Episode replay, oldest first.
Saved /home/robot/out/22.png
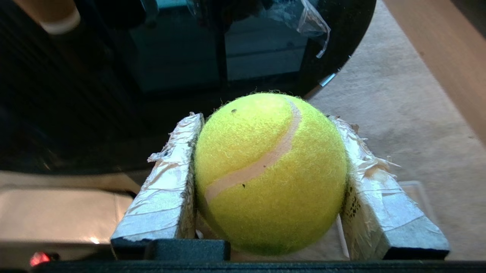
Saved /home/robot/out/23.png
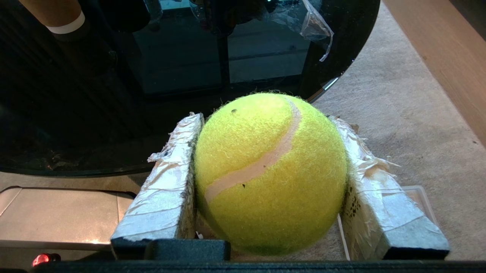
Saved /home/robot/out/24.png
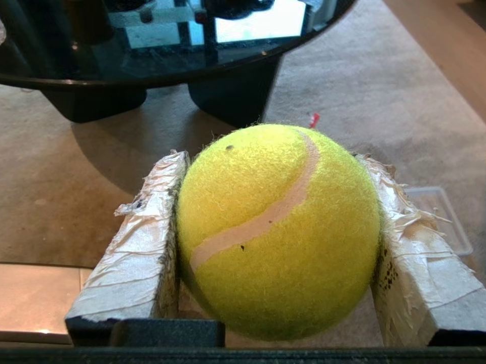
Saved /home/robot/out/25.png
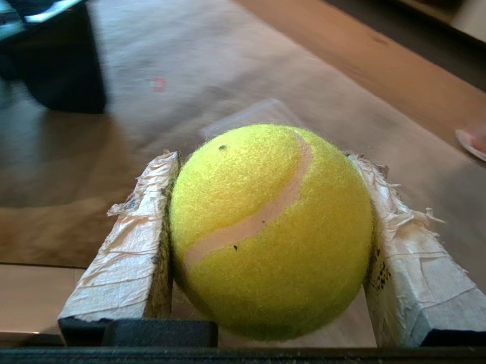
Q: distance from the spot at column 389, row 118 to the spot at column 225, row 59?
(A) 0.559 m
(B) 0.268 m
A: A
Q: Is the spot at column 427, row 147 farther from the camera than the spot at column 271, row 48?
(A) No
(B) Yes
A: A
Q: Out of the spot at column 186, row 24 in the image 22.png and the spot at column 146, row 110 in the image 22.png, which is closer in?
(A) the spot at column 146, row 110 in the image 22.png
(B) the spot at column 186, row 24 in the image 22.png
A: A
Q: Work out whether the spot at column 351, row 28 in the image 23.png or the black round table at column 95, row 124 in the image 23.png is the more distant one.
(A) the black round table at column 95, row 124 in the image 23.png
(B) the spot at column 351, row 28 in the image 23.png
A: B
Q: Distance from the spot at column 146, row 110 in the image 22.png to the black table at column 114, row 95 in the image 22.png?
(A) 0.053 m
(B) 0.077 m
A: A
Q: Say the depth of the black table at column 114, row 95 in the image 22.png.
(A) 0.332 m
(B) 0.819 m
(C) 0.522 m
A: A
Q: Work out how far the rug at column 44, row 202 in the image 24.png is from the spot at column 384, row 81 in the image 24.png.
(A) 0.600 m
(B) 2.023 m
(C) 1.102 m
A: C
